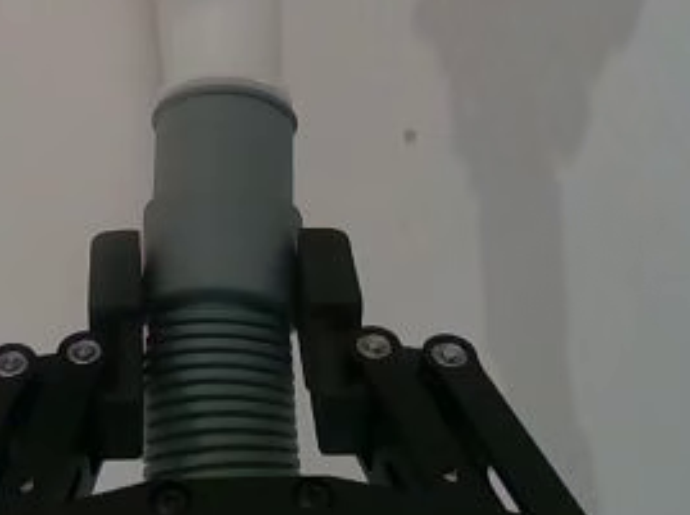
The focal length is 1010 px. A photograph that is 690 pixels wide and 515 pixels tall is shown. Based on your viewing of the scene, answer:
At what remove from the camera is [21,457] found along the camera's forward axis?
5.25 inches

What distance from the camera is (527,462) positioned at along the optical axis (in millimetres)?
142

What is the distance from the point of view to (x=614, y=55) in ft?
0.824

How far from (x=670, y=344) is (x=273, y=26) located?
0.384ft

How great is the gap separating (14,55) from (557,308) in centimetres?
23.3

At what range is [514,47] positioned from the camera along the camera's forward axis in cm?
27.3

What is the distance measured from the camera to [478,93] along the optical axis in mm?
280

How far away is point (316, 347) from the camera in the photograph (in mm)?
153

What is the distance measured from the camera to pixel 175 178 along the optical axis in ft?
0.520

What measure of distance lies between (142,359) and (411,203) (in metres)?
0.157

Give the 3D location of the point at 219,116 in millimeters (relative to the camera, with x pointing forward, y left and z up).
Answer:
(161, 20, 23)

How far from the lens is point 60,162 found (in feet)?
1.210

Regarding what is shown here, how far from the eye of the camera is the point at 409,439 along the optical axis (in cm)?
14.3

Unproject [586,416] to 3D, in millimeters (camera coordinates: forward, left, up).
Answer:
(244, -53, -35)

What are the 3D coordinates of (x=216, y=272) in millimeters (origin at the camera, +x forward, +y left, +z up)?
(153, 19, -2)
